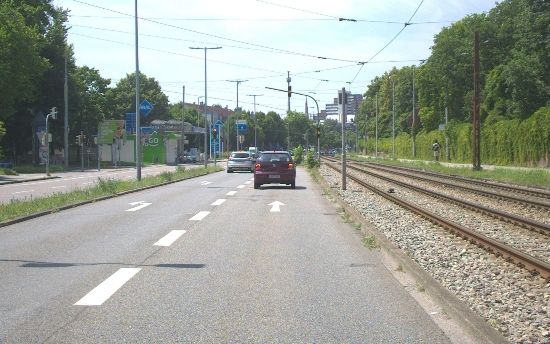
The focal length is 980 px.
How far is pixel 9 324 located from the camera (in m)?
8.21

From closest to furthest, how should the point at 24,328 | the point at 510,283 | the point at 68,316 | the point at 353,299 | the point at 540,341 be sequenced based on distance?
the point at 540,341 < the point at 24,328 < the point at 68,316 < the point at 353,299 < the point at 510,283

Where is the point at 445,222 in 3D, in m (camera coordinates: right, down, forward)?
(3.26, 1.01, 18.54)

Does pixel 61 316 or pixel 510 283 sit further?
pixel 510 283

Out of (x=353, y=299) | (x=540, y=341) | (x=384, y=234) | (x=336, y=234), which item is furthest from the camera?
(x=336, y=234)

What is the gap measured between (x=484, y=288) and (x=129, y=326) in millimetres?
3805

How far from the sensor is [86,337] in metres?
7.75

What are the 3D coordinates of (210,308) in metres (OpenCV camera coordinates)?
(-0.59, 1.30, 9.17)

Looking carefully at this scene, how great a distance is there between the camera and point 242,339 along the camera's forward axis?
25.0 ft

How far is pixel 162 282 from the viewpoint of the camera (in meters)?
10.8

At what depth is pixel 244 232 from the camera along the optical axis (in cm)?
1755

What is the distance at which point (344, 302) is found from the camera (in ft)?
31.2

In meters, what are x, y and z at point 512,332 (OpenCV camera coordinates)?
(1.91, 1.30, 7.85)

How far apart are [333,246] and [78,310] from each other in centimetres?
663

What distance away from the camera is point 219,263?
498 inches

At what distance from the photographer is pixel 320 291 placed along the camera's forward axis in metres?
10.3

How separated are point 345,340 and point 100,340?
6.28ft

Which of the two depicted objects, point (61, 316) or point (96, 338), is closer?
point (96, 338)

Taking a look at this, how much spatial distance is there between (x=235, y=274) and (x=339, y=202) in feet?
52.0

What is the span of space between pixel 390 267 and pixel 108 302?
402 cm

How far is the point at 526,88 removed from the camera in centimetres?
5898

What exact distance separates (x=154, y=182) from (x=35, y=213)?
700 inches

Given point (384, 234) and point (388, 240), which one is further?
point (384, 234)
